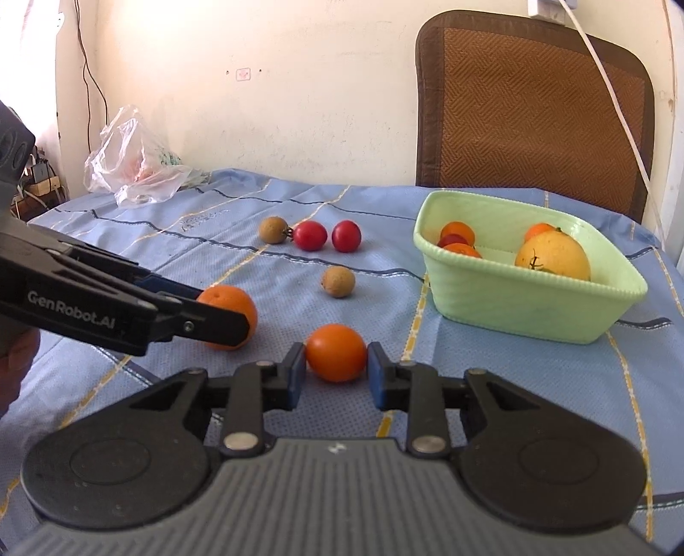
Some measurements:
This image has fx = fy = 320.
(1) If a plate must go to the right of both the yellow fruit @ (x=552, y=252) and the tomato @ (x=345, y=234) in the image, which one must it go beside, the tomato @ (x=345, y=234) or the yellow fruit @ (x=552, y=252)? Format: JSON
Solution: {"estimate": "the yellow fruit"}
(2) If this image were mirrored top-to-bottom, would the tomato @ (x=345, y=234) then be to the left or right of the yellow fruit @ (x=552, y=252)? Format: JSON
Solution: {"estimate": "left"}
(3) In which direction, left or right, would the green basket @ (x=485, y=292) travel across the frame if it were brought toward the middle? Format: JSON
Solution: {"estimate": "left"}
